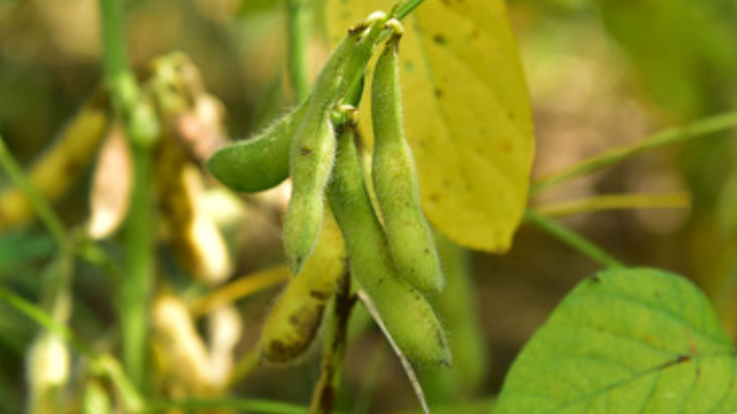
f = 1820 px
how big is the green soybean pod located at x=400, y=180 lengthwise
(in inches)
Answer: That's around 1.7 in.
Tell me the distance from the viewpoint to the green soybean pod located at x=400, y=180. (in inches)
Answer: Around 12.3 in.
What depth does the camera see the soybean pod located at x=322, y=140 at? (in inches)
Answer: Depth: 12.1 in.
Along whichever side is longest, how long is the soybean pod located at x=322, y=140? (in inches)
Answer: I'd guess 1.8 in.
In the actual world, the soybean pod located at x=322, y=140 is how far from the green soybean pod located at x=400, y=180? (in inches)
Answer: My estimate is 0.6 in.
